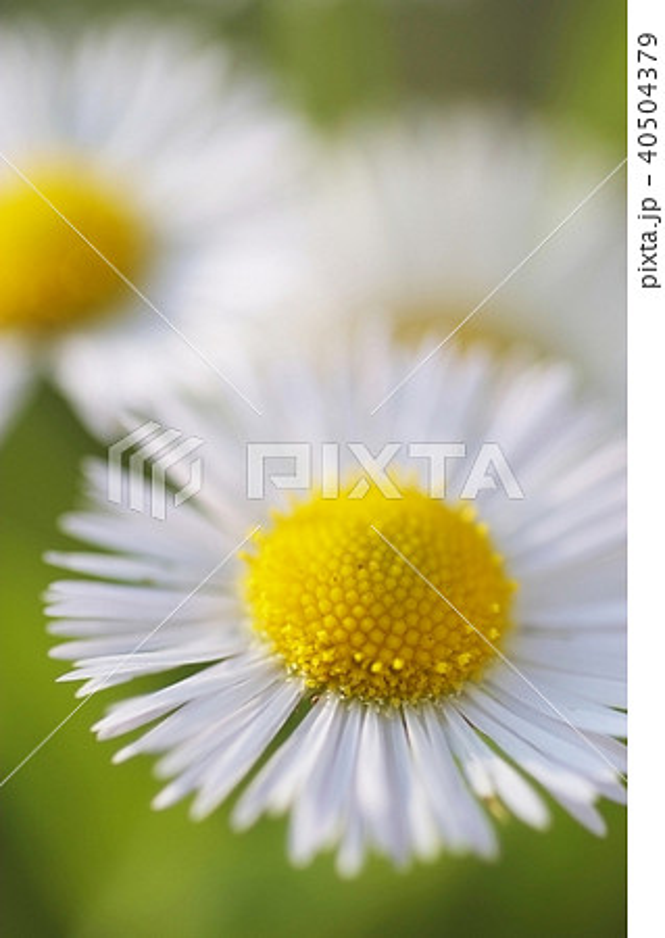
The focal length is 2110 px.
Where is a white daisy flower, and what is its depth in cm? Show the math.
Position in the image: (370, 609)
Endpoints: (57, 651), (620, 572)
Size in the image = sqrt((620 - 57)**2 + (651 - 572)**2) = 569 px
True size ~ 1.9 cm
Distance = focal length * true size / size in the image = 2110 * 1.9 / 569 = 7.0 cm
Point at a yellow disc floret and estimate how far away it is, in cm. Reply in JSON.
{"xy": [380, 595], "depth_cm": 7.0}
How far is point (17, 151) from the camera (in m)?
0.10
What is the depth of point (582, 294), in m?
0.10
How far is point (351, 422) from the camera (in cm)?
8.3
